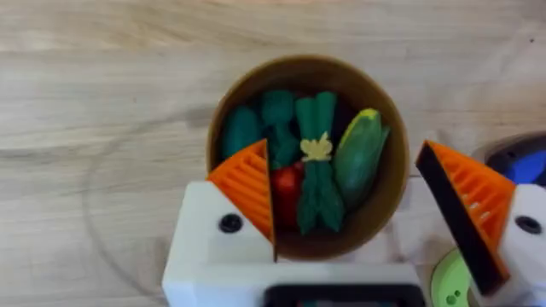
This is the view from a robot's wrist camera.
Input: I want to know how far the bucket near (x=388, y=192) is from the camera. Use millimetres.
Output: 231 millimeters
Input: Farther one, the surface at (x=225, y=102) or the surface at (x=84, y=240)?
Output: The surface at (x=84, y=240)
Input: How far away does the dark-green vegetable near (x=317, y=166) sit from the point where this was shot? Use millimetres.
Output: 234 millimeters
